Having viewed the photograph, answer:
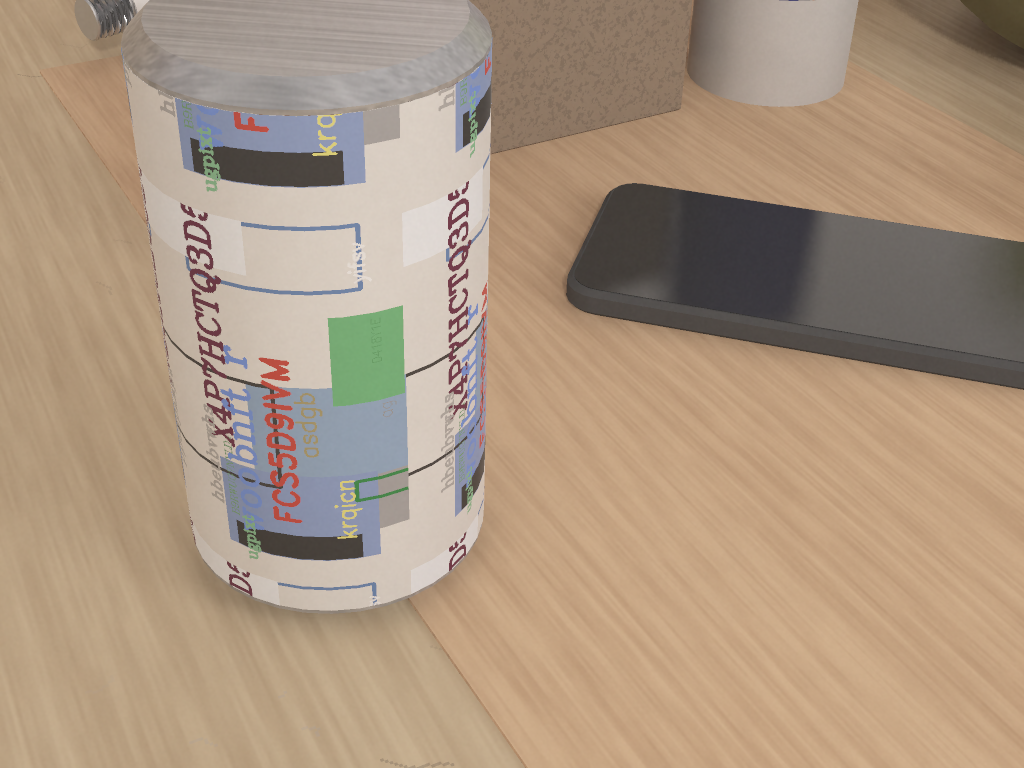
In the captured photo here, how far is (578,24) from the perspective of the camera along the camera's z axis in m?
0.462

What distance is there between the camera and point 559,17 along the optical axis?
456 mm

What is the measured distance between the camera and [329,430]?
10.33 inches

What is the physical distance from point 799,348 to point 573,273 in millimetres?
67

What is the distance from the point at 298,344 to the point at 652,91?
0.276 metres

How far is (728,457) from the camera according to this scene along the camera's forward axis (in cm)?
34.3

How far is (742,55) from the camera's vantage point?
19.76 inches

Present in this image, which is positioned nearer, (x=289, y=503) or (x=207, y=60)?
(x=207, y=60)

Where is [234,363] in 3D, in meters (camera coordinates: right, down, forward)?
(-0.051, -0.004, 0.256)

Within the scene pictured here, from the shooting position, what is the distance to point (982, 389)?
0.369 m

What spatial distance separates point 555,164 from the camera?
46.8 cm

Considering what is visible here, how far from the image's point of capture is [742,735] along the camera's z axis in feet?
0.894

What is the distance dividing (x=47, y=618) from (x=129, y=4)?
0.301m

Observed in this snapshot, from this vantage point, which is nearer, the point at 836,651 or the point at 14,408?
the point at 836,651

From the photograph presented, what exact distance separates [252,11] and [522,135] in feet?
0.766

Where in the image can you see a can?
(321,283)

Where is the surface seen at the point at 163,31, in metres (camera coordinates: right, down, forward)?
(-0.060, -0.061, 0.238)
